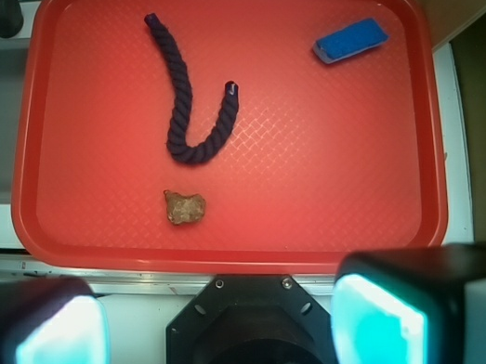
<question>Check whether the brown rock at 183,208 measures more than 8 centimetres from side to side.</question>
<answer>No</answer>
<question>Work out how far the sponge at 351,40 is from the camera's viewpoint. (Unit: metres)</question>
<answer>Approximately 0.300 metres.</answer>
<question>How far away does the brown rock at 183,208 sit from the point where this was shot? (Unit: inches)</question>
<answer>Estimated at 10.8 inches.</answer>
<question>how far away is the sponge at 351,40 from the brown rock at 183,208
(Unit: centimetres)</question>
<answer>They're about 23.4 centimetres apart.</answer>
